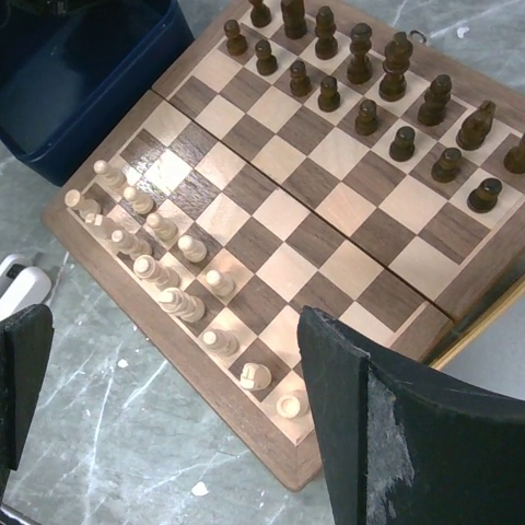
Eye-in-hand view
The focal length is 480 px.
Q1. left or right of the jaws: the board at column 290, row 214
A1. The answer is right.

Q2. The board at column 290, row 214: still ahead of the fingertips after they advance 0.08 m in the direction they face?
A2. yes

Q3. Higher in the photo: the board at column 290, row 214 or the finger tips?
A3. The board at column 290, row 214 is higher in the photo.

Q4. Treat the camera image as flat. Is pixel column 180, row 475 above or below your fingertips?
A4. Pixel column 180, row 475 appears below the fingertips in the camera image.

